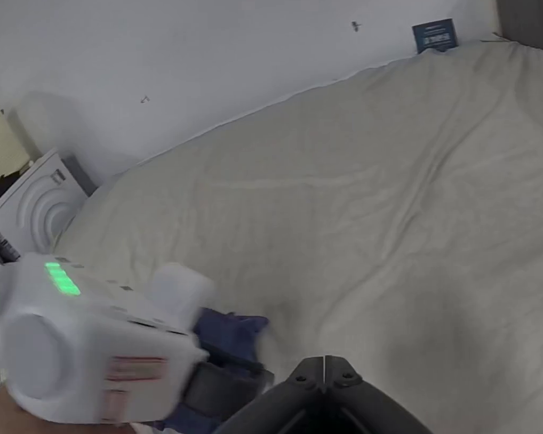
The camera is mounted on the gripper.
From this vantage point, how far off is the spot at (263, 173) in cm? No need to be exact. Somewhere near 65 cm.
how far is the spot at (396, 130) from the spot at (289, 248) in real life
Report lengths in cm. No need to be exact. I'd say 34 cm.
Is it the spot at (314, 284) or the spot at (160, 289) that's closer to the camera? The spot at (160, 289) is in front.
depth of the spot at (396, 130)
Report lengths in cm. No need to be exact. Maybe 56 cm.
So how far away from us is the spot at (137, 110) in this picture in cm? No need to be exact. Estimated at 135 cm.
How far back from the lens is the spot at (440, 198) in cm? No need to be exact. It's roughly 38 cm from the lens.
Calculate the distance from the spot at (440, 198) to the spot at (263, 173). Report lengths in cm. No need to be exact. Estimated: 38 cm.
